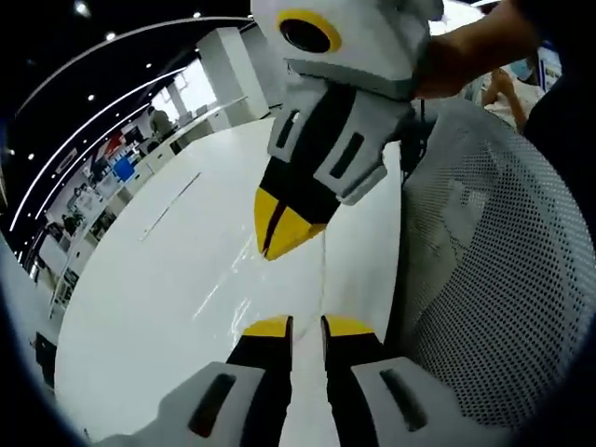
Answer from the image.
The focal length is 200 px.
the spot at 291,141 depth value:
11.7 cm
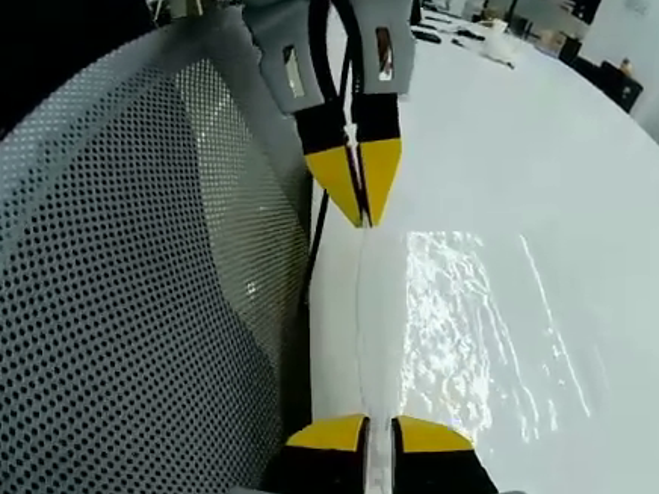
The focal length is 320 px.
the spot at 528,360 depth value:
18.0 cm
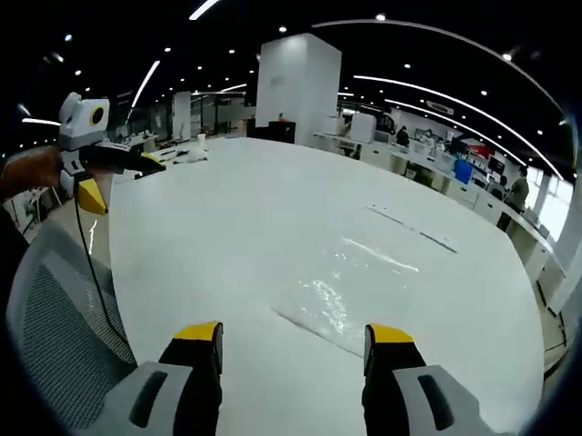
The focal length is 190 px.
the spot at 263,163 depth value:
79.0 cm
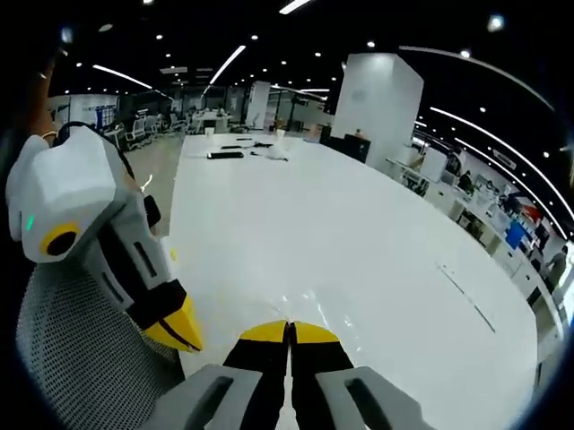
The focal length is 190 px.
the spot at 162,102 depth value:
395.0 cm
